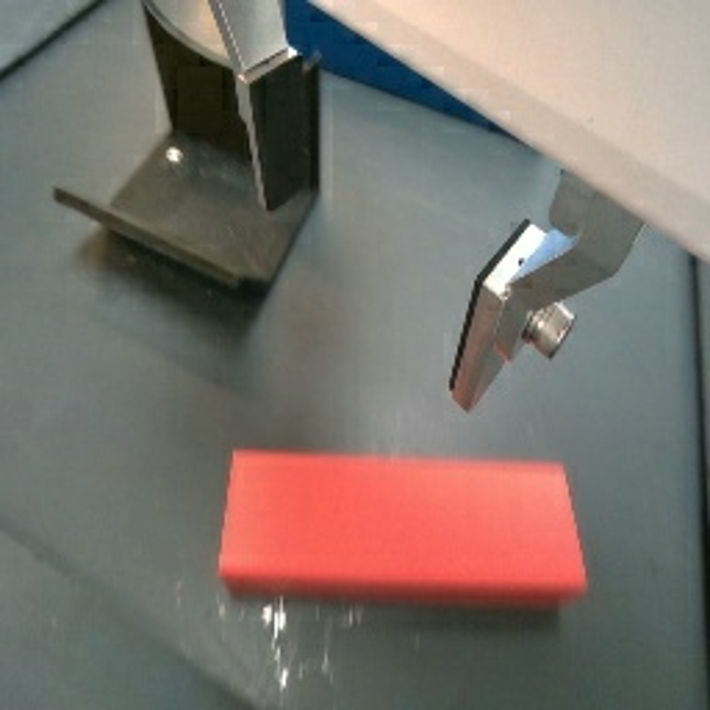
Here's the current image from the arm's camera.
Could you estimate how far point <644, 605> is from the camera? (Unit: centimeters) Use a full sentence.
=> The distance between the lens and point <644, 605> is 19.6 cm.
How far off is point <370, 547> from whoever took this picture? (Unit: centimeters) Use a full sentence.
=> In this image, the depth of point <370, 547> is roughly 17.7 cm.
How much distance separates the camera from point <625, 467>? (Unit: centimeters) Use a full sentence.
=> Point <625, 467> appears at a camera distance of 22.5 cm.
Is point <461, 420> more remote from the camera than point <203, 101>?
=> No.
